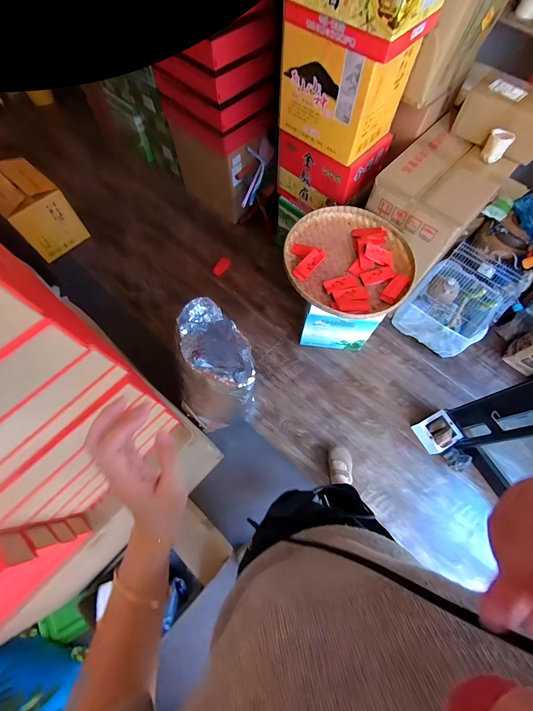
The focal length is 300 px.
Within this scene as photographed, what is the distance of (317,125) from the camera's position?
1171 millimetres

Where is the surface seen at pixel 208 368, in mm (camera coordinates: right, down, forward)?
(-279, 63, 1456)

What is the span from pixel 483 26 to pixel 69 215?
2053mm

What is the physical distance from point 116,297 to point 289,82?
4.209 ft

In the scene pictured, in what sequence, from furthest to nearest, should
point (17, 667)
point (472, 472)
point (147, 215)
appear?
point (147, 215)
point (472, 472)
point (17, 667)

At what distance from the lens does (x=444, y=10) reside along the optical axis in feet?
3.154

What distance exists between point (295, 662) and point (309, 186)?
156.2 centimetres

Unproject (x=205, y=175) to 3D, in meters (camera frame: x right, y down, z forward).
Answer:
(-0.371, -1.095, 1.838)

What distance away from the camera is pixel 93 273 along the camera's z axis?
1714mm

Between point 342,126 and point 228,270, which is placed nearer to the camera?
point 342,126

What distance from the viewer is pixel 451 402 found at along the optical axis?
145.6 cm

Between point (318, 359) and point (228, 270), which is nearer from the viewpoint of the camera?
point (318, 359)

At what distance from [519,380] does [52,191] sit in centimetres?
258.8

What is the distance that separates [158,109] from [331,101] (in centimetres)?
115.3

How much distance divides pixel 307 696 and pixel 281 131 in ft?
5.382

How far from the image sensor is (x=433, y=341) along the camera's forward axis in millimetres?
1468

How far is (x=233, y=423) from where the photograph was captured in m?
1.369

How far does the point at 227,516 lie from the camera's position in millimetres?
1278

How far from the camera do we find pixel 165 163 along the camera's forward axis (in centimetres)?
214.0

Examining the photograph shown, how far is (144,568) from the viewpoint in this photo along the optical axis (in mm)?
299

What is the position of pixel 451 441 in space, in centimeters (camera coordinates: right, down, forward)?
(78.5, 36.5, 127.4)

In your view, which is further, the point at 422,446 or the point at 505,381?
the point at 505,381

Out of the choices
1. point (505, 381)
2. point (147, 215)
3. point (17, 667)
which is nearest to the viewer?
point (17, 667)
